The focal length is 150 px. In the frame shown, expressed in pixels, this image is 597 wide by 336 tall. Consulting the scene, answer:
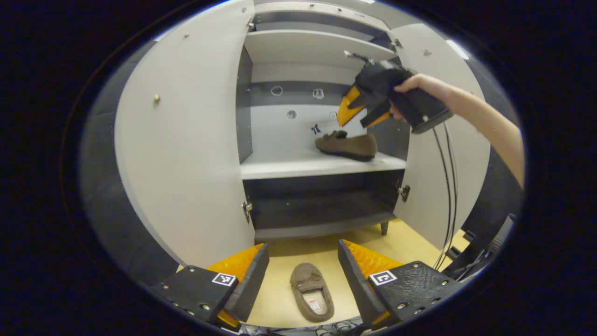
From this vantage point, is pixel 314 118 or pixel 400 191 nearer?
pixel 400 191

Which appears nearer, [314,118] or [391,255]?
[391,255]

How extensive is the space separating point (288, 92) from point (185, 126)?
0.49 m

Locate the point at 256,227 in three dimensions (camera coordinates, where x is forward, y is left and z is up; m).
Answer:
(0.381, 0.120, -0.186)

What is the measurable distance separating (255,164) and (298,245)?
1.089ft

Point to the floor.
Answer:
(311,297)

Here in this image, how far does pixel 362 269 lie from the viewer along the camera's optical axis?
8.0 centimetres

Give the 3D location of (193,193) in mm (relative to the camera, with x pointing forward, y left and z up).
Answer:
(129, 113, -29)

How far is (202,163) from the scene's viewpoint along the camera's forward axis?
152 millimetres

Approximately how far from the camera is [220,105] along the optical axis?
0.19m

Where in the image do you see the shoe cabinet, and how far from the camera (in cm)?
(317, 163), 37.4 cm

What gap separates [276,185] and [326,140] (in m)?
0.28

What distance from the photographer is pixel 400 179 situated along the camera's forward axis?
1.307 feet

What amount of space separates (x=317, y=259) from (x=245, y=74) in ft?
2.29

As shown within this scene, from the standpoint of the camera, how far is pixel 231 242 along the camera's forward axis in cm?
20.1

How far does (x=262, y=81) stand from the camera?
1.550 ft

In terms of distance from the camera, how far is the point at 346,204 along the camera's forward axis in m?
0.49

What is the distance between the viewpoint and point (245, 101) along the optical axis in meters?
0.41

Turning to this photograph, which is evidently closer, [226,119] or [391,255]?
[226,119]
